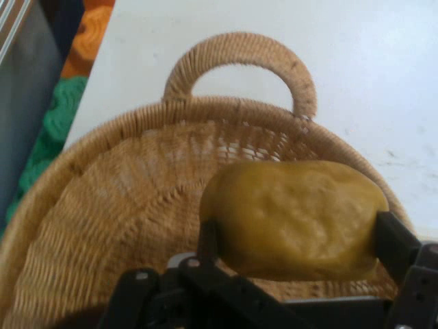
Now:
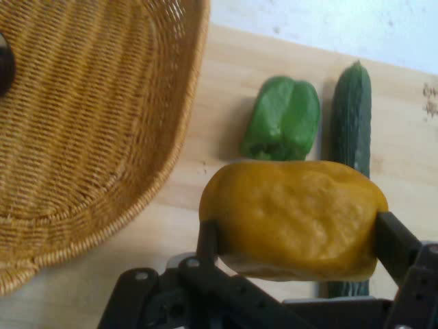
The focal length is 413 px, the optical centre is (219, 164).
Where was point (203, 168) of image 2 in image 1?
out of view
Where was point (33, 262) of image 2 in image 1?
out of view
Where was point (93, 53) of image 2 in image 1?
hidden
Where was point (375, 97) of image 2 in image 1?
out of view
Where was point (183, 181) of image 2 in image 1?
out of view
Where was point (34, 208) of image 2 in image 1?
out of view
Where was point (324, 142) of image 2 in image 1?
out of view
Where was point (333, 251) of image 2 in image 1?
moved
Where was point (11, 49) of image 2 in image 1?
out of view
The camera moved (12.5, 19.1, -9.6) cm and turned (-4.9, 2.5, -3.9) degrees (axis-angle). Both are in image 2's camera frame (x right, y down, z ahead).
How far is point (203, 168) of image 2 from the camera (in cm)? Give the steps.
In image 1: out of view, so can't triangulate
Depth by eye ≈ 40.1 cm
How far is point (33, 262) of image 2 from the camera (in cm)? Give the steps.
In image 1: out of view, so can't triangulate
Depth by eye ≈ 30.9 cm
